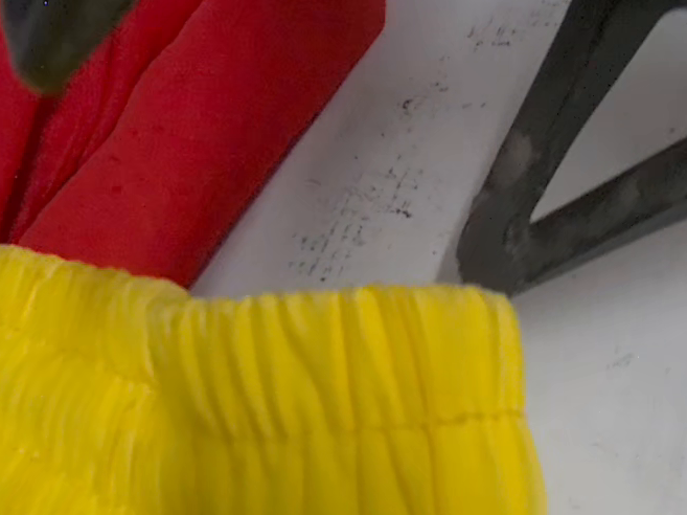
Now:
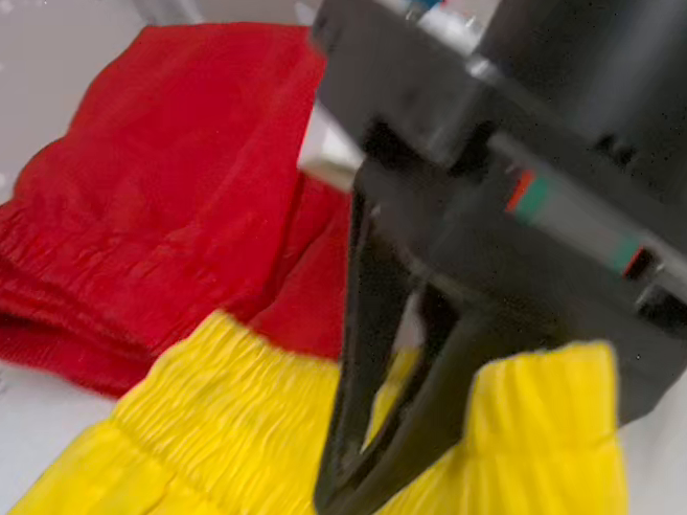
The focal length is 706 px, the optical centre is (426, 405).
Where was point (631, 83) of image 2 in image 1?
moved
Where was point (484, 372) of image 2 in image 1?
moved
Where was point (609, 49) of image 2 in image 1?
moved
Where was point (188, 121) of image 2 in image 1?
out of view
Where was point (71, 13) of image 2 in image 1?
out of view
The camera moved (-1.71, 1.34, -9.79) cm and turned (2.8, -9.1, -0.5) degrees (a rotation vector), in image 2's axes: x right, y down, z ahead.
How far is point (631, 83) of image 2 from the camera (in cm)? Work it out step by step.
Same point in image 1: it moved, so can't triangulate
Depth by eye: about 11.8 cm
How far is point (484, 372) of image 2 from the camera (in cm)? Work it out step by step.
Same point in image 1: it moved, so can't triangulate
Depth by eye: about 13.2 cm
